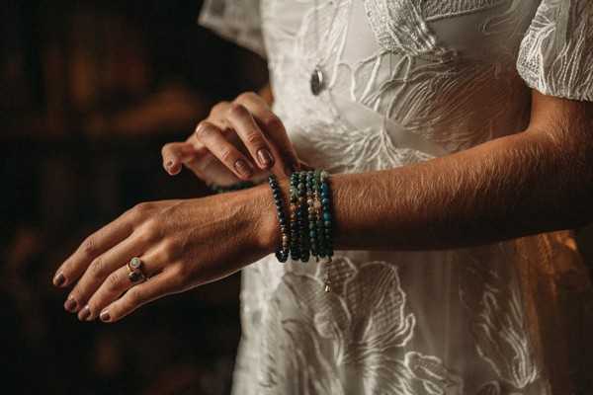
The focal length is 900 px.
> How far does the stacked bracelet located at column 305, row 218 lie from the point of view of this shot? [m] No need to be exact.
0.61 meters.
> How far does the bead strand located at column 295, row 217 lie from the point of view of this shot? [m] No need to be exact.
0.61 meters.
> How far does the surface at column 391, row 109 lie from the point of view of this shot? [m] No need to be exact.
0.67 meters.
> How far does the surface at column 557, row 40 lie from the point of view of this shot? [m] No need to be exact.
0.59 meters.
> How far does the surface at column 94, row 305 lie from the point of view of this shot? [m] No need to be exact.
0.64 meters.
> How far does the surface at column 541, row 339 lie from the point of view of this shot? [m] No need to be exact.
0.73 meters.
